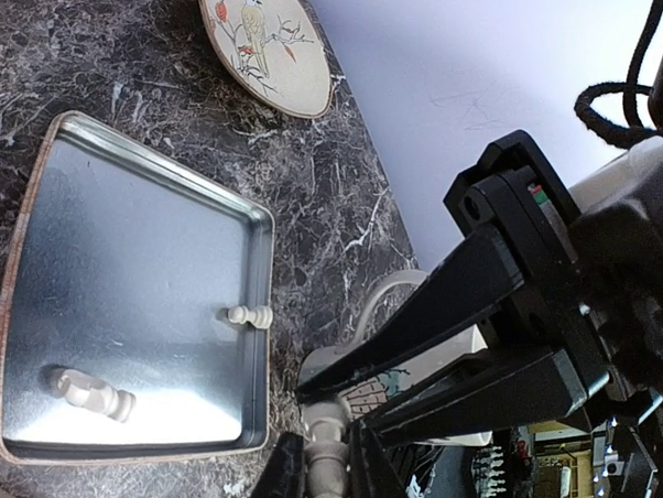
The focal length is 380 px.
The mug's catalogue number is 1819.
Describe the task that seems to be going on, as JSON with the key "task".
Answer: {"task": "handling small white chess-like pieces with robot grippers"}
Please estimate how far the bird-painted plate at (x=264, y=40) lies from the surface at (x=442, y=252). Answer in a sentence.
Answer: The bird-painted plate at (x=264, y=40) and the surface at (x=442, y=252) sit about 46.3 centimetres from each other.
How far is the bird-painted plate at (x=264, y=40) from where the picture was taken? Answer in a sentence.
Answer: The distance between the lens and the bird-painted plate at (x=264, y=40) is 32.4 centimetres.
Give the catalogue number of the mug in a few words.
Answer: 1819
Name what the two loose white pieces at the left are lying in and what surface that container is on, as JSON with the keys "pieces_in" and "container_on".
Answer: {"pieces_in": "metal tray", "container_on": "dark marbled surface"}
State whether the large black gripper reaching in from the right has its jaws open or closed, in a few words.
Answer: Open, jaws apart
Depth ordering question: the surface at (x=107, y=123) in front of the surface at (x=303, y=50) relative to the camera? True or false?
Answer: True
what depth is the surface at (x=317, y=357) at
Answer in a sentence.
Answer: The surface at (x=317, y=357) is at a depth of 29.5 centimetres.
